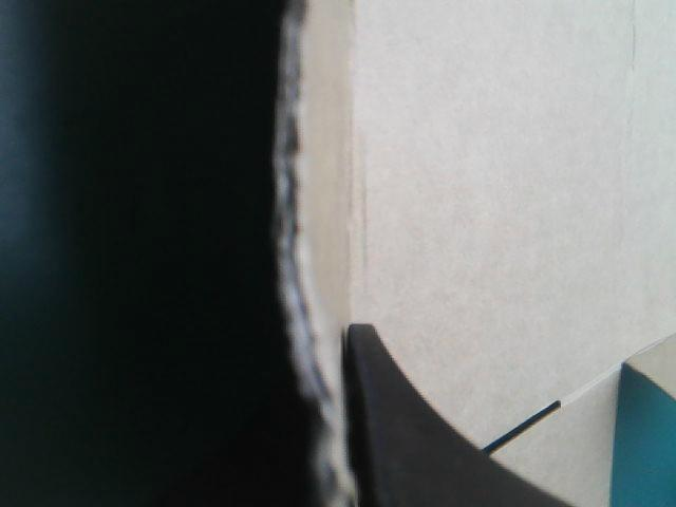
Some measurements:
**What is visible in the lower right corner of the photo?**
A teal, box-like object

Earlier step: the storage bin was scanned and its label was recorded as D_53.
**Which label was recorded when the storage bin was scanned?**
D_53

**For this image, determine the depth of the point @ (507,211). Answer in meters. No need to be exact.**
0.20 meters

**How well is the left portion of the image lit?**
The left portion is very dark, with almost no detail discernible.

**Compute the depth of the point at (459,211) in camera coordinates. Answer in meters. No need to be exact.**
0.18 meters

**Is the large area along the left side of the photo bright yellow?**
No, it is very dark, nearly black.

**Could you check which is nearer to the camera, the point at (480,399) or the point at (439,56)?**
The point at (439,56)

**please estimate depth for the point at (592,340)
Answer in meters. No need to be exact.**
0.25 meters

